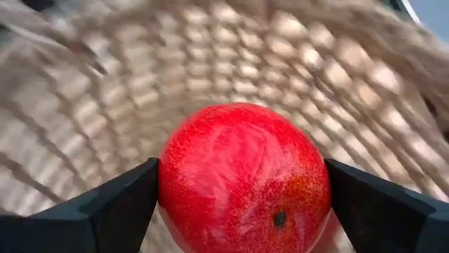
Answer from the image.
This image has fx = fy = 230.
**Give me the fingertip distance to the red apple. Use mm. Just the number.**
31

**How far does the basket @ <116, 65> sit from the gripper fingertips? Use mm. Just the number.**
134

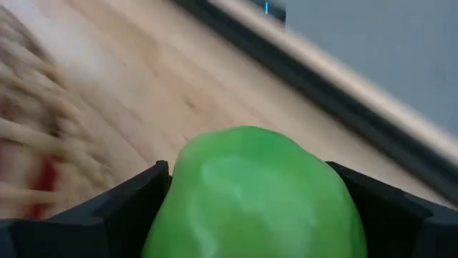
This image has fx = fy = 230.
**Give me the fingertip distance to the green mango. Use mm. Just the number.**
45

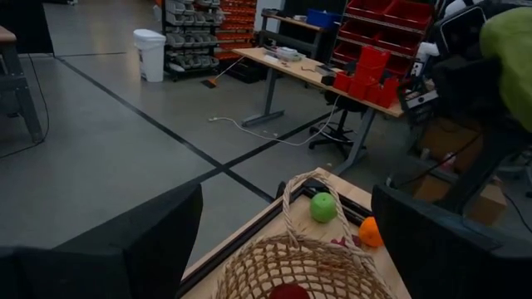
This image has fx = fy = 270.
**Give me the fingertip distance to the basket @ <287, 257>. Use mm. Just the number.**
424

